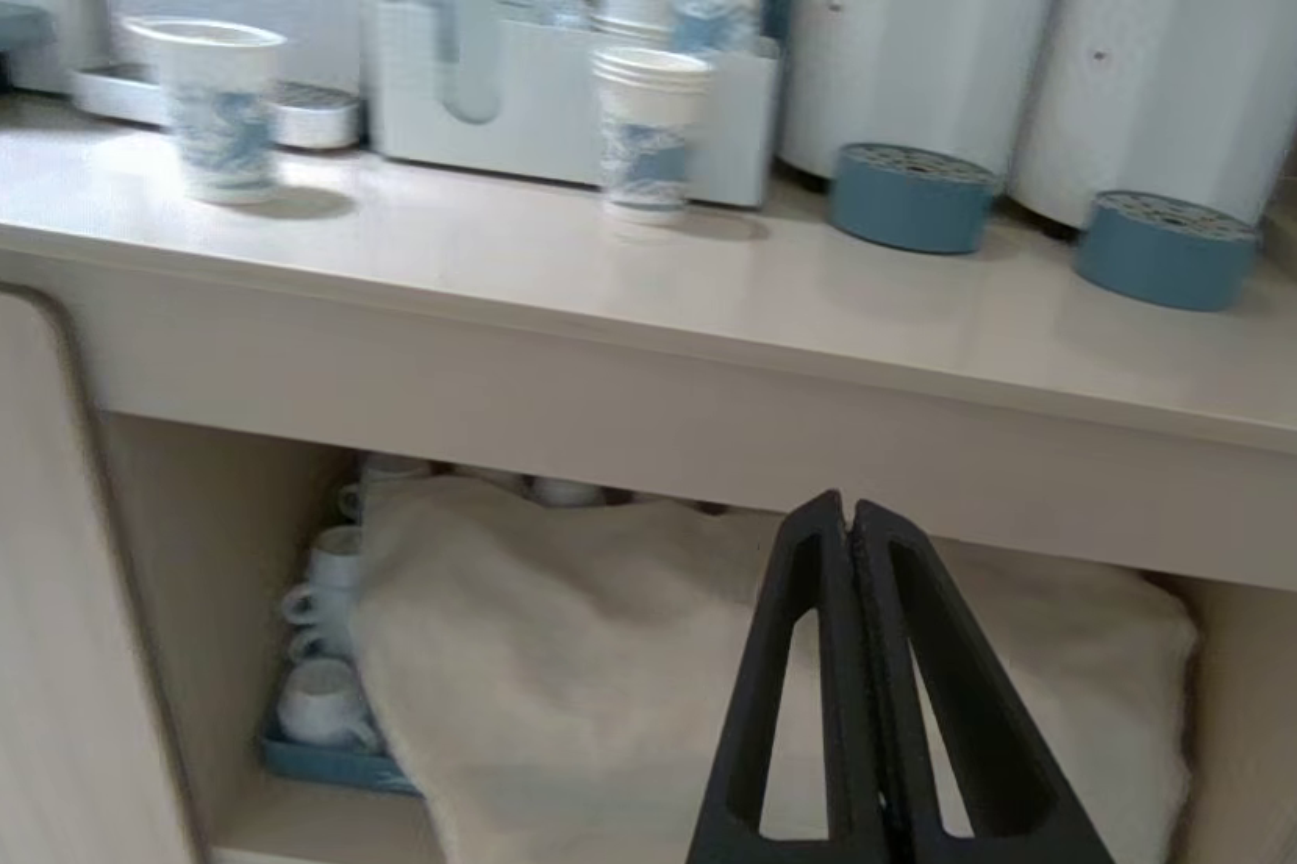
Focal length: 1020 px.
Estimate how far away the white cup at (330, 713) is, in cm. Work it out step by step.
Real span ~ 7.2 cm
Edges: (326, 745), (337, 660)
Span in the image = sqrt((337 - 326)**2 + (745 - 660)**2) = 86 px
Distance from the camera = focal length * real span / span in the image = 1020 * 7.2 / 86 = 85.4 cm
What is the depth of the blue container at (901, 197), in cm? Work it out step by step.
Real span ~ 11.4 cm
Edges: (833, 181), (987, 217)
Span in the image = sqrt((987 - 833)**2 + (217 - 181)**2) = 158 px
Distance from the camera = focal length * real span / span in the image = 1020 * 11.4 / 158 = 73.6 cm
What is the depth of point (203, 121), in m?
0.573
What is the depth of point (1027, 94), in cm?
80.9
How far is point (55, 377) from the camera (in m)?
0.570
